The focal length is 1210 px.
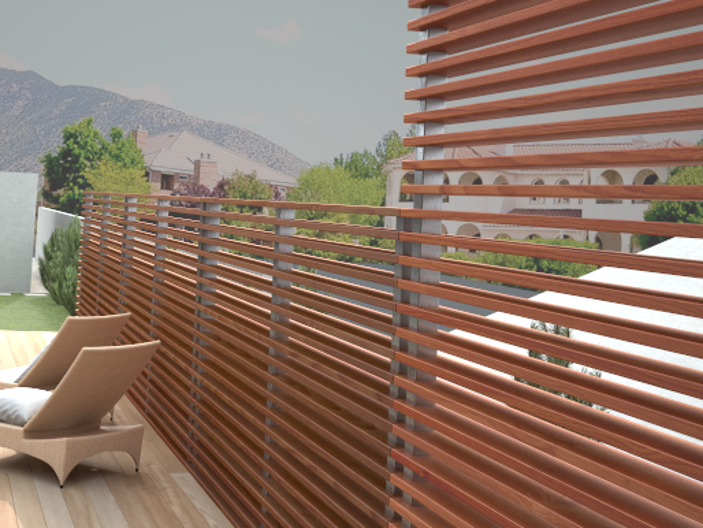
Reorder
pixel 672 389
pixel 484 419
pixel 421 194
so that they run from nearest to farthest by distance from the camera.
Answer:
pixel 672 389 → pixel 484 419 → pixel 421 194

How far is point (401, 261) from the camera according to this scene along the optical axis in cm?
445

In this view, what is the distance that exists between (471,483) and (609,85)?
1.50m

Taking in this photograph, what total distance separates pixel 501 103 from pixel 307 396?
7.40 feet

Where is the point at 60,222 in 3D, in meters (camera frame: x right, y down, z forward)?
(-7.95, -1.09, 32.78)

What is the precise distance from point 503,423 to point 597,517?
412 millimetres

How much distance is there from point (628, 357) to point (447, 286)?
111cm

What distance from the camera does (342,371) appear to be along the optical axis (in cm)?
516

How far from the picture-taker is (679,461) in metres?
2.83

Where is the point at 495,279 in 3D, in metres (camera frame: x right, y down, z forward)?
(0.43, 0.04, 3.71)

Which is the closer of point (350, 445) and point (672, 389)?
point (672, 389)

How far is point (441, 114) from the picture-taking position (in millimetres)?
4122

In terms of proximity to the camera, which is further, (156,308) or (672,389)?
(156,308)

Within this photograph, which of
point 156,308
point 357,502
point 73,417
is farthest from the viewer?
point 156,308

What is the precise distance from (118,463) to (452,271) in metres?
4.58

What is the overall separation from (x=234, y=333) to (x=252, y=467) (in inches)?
36.7

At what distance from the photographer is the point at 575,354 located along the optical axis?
129 inches

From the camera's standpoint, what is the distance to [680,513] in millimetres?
2834

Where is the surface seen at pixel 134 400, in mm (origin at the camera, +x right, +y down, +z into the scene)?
(-1817, 1131, 10263)

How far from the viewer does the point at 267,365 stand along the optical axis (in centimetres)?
646

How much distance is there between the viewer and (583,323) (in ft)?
10.6

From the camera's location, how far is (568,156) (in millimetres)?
3298

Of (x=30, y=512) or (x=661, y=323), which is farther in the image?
(x=661, y=323)
